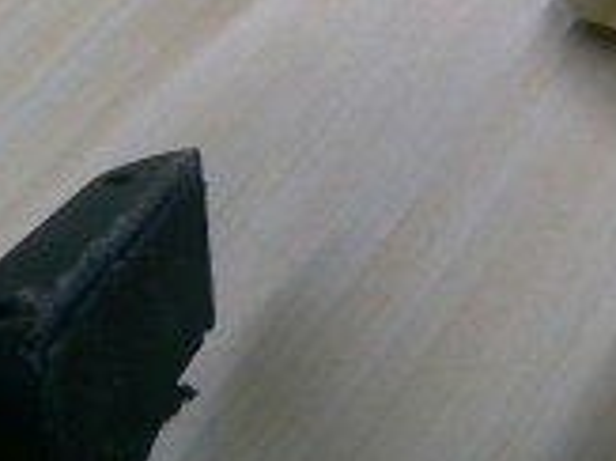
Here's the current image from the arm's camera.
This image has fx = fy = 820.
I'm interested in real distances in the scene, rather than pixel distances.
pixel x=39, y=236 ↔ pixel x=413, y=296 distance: 0.05 metres
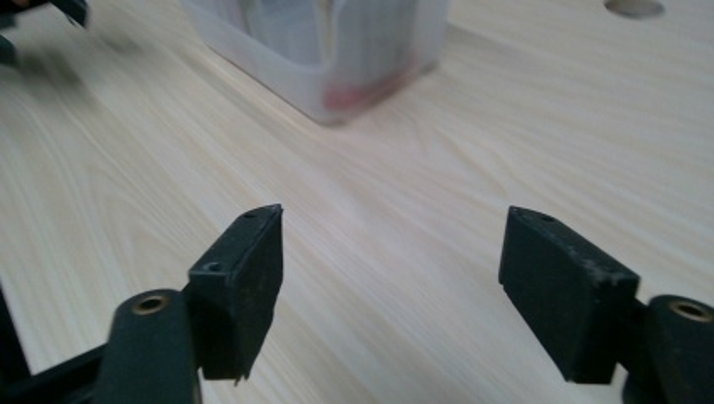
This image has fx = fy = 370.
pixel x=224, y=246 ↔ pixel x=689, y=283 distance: 0.21 metres
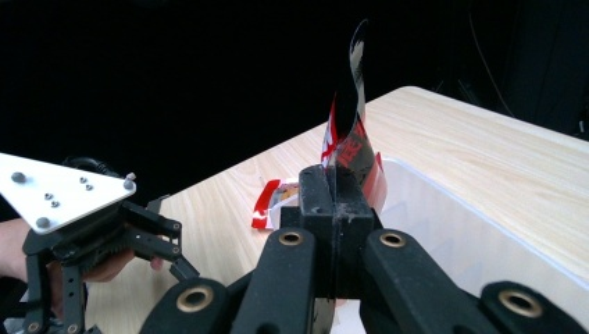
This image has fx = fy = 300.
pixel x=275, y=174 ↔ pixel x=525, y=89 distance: 1.18 metres
